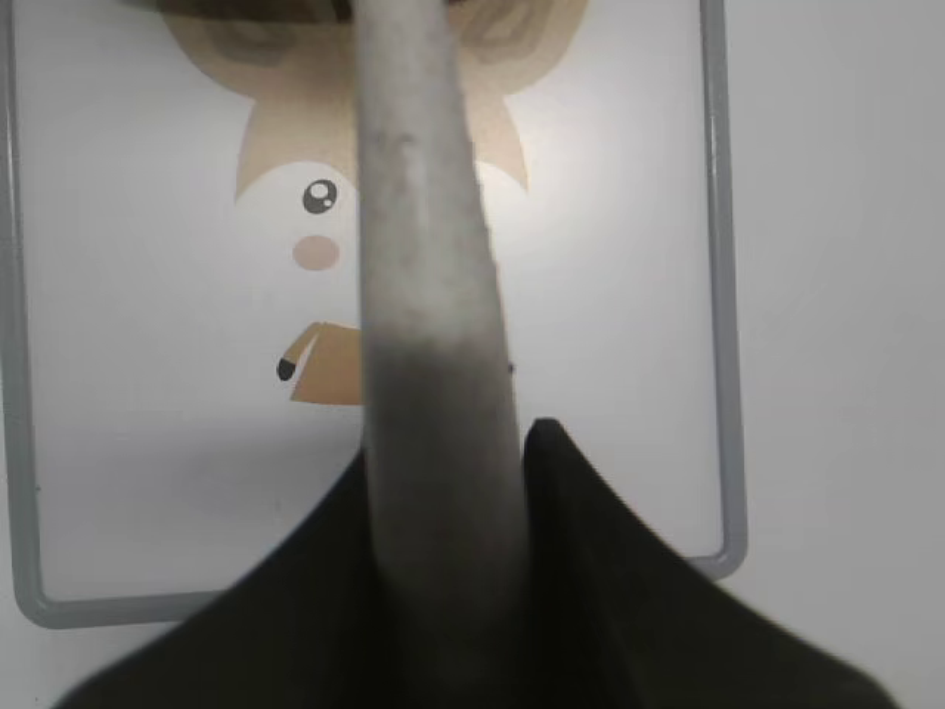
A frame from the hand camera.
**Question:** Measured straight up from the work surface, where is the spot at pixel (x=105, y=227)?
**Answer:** 0.0cm

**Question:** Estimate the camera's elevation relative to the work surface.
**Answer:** 23.4cm

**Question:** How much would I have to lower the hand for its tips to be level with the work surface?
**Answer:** 11.3cm

